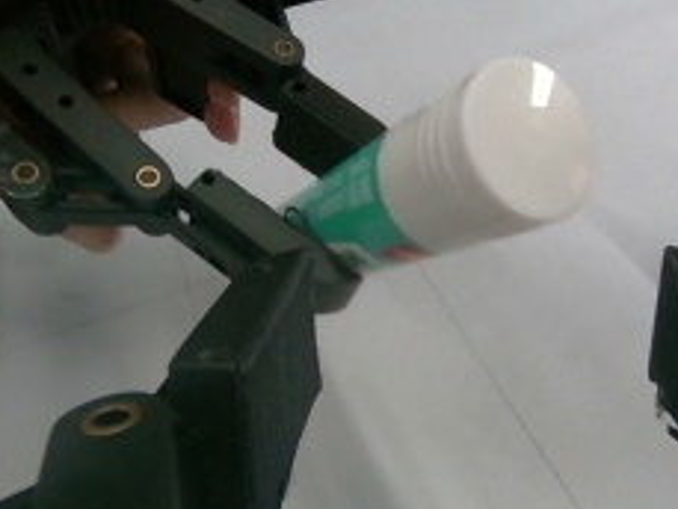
Is the spot at pixel (640, 350) or the spot at pixel (28, 184) the nearer one?

Looks like the spot at pixel (28, 184).

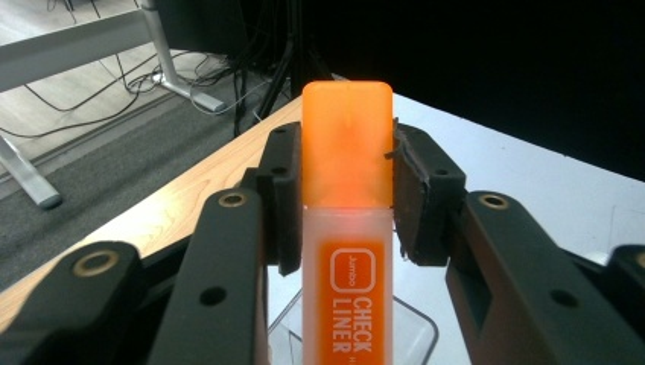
Is the spot at pixel (95, 332) or the spot at pixel (236, 204) the nearer one?

Looks like the spot at pixel (95, 332).

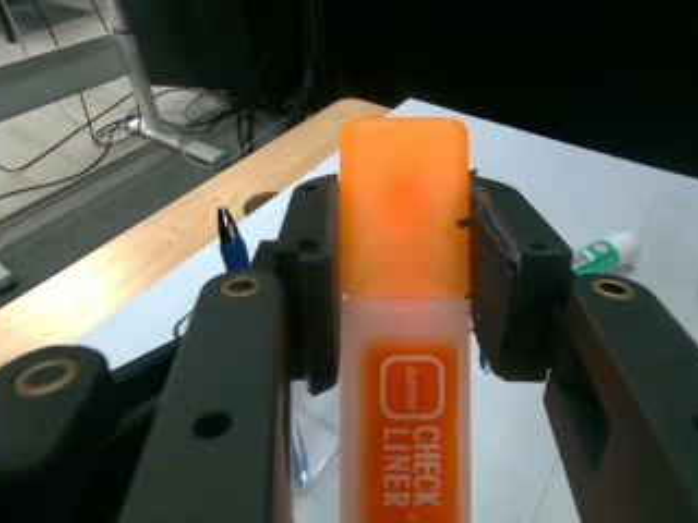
Is the orange highlighter at (404, 317) or the spot at pixel (402, 66) the nearer one?

Looks like the orange highlighter at (404, 317).

